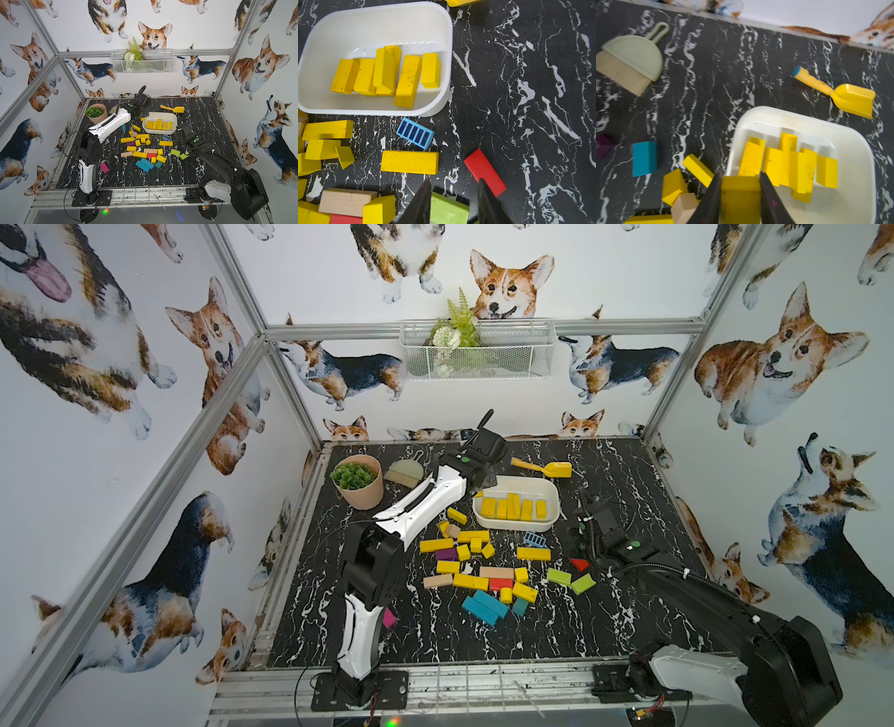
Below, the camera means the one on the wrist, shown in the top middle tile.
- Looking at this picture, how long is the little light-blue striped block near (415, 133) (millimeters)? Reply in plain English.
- The true length of the little light-blue striped block near (415, 133), not its pixel size, is 59mm.
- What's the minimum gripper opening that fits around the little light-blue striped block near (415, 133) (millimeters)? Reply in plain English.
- From the image, the width of the little light-blue striped block near (415, 133) is estimated at 29mm.
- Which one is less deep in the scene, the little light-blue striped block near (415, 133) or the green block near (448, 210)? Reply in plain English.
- The nearer to the camera, of the little light-blue striped block near (415, 133) and the green block near (448, 210), is the green block.
